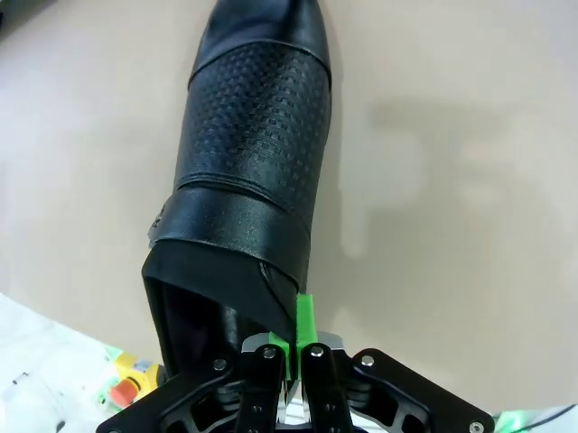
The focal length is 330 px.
The distance between the lens and the shoe @ (257,153) is 5 in.
In camera coordinates, pixel (207,253) has a depth of 5 in.
The range from the camera to pixel (188,124) is 6 in.
Pixel (147,213) sits 9 in from the camera.
A string stretched from the shoe @ (257,153) to pixel (207,253) would measure 2 in.
Out of pixel (189,214) and pixel (392,260), the one further from the camera is pixel (392,260).
From the viewpoint of this photo, pixel (517,49) is 5 in away.
